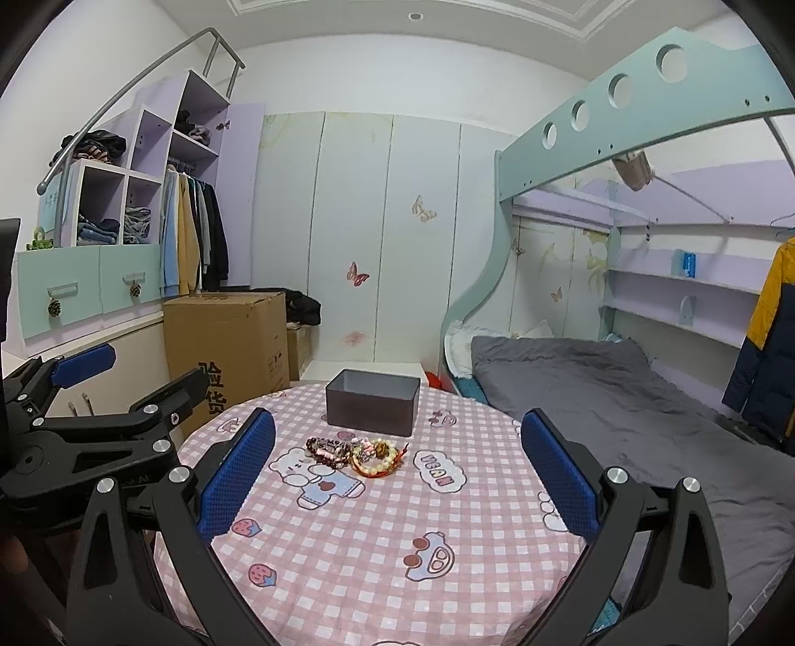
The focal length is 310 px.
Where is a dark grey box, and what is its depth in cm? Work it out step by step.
Pixel: (373, 402)
Opposite edges: (326, 397), (417, 408)
Size in pixels = √((417 - 326)² + (408 - 397)²) = 92 px
Physical size ≈ 14.5 cm
Distance = focal length · physical size / size in pixels = 310 · 14.5 / 92 = 48.9 cm
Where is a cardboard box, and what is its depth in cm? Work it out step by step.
Pixel: (299, 339)
Opposite edges: (298, 327), (300, 378)
Size in pixels = √((300 - 298)² + (378 - 327)²) = 51 px
Physical size ≈ 25.1 cm
Distance = focal length · physical size / size in pixels = 310 · 25.1 / 51 = 152.6 cm
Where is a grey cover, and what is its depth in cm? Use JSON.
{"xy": [600, 393], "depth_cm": 102.3}
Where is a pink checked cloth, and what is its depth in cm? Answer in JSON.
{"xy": [456, 548], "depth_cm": 24.4}
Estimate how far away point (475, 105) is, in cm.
150.4
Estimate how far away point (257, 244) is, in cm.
158.4
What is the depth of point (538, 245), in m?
1.666
